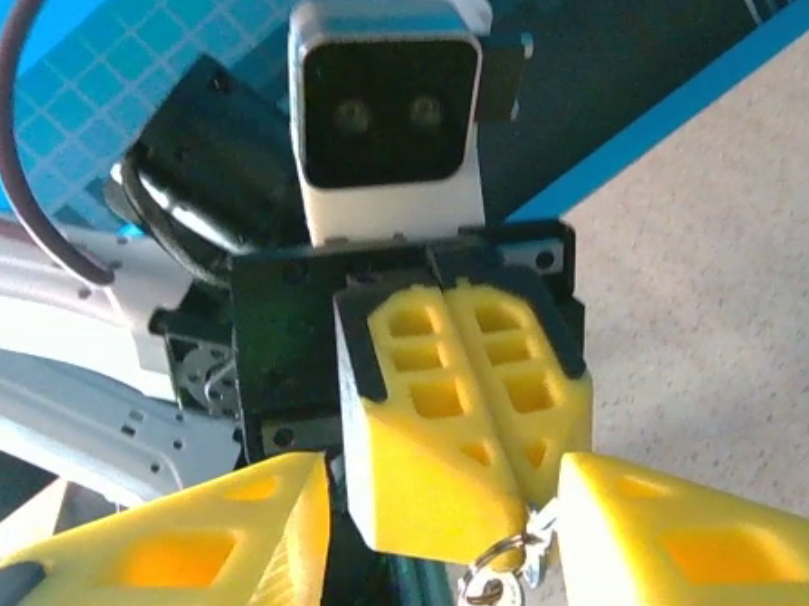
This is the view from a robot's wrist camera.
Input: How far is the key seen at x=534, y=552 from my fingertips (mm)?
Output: 40 millimeters
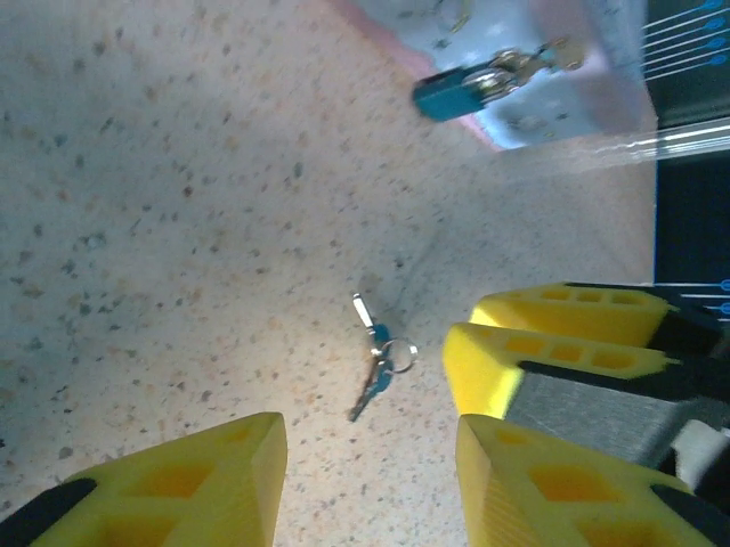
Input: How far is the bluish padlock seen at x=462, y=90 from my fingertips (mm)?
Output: 153 millimeters
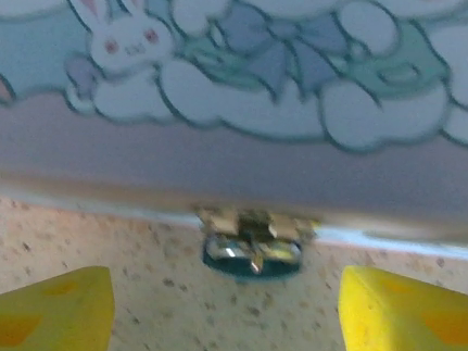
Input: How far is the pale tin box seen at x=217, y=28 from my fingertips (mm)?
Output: 56 millimeters
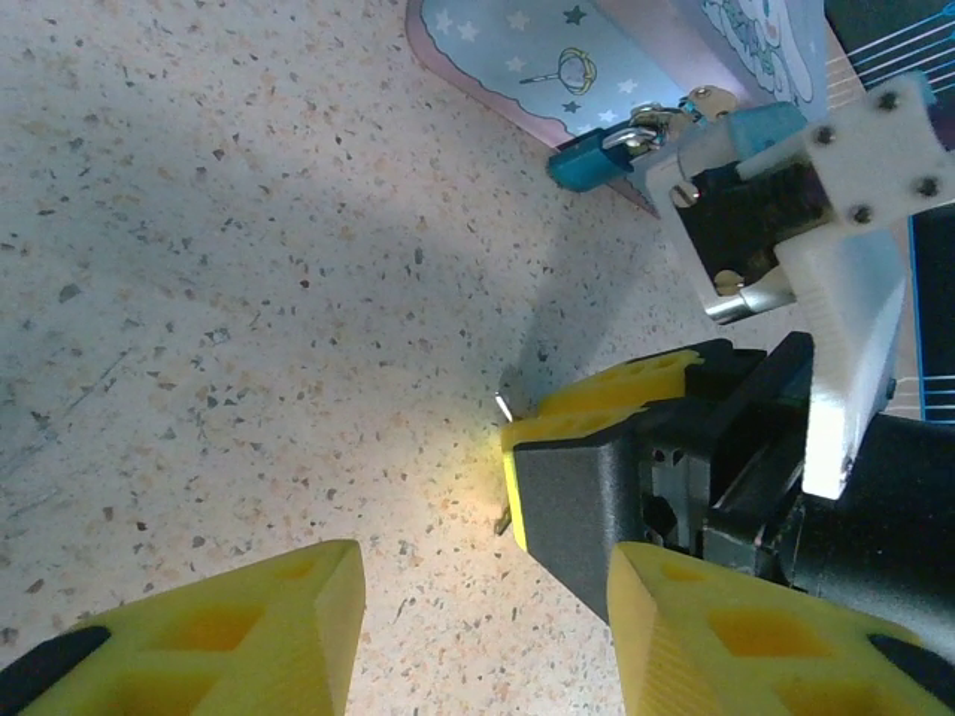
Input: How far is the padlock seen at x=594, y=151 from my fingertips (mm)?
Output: 174 millimeters
